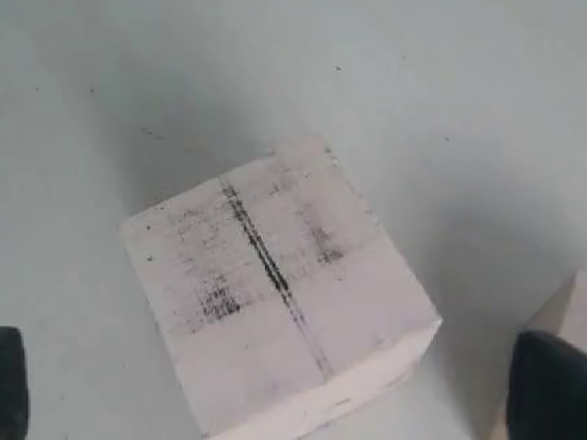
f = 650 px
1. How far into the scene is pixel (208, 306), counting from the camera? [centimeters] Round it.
19 cm
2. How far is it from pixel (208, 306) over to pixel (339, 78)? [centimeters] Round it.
19 cm
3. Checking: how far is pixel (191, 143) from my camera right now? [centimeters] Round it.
32 cm
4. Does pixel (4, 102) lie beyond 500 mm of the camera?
no
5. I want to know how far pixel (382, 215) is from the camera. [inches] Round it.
12 in
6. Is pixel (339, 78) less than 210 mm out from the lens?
no
